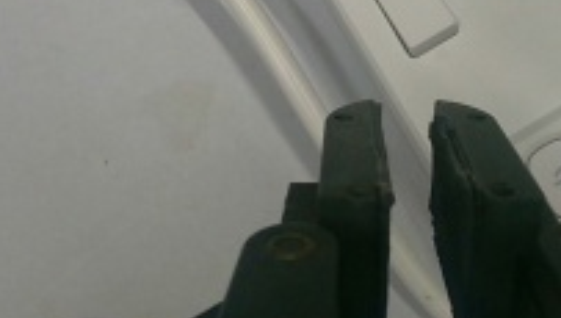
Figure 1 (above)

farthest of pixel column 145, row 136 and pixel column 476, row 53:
Pixel column 145, row 136
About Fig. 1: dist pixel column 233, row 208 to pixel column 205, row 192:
0.4 in
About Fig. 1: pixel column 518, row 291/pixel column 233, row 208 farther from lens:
Pixel column 233, row 208
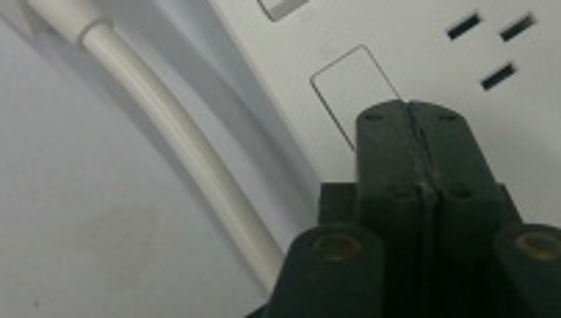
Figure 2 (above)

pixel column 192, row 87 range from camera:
6.2 in
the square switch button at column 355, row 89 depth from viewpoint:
4.9 in
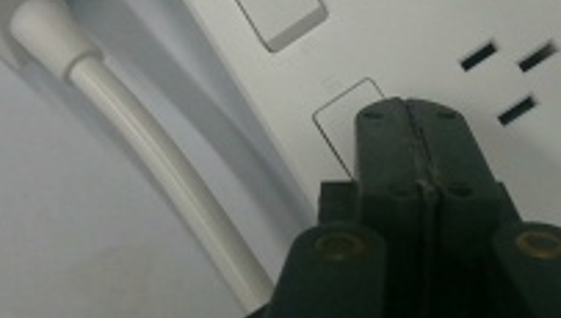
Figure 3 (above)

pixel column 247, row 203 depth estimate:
5.7 in
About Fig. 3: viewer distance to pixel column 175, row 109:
5.9 in
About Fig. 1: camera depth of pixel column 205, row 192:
7.1 in
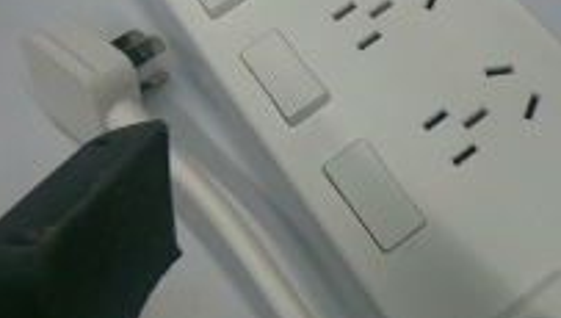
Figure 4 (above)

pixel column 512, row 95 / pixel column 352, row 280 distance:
2.8 in
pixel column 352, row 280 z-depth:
7.1 in
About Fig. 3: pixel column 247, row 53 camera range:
4.7 in
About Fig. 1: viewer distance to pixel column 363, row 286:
2.9 in
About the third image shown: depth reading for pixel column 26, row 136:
6.2 in
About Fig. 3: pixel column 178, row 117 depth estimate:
5.9 in
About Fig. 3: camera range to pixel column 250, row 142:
5.7 in
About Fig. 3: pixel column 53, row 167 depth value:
6.1 in
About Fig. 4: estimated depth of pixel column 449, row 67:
6.5 in
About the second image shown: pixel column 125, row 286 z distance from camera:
6.3 in
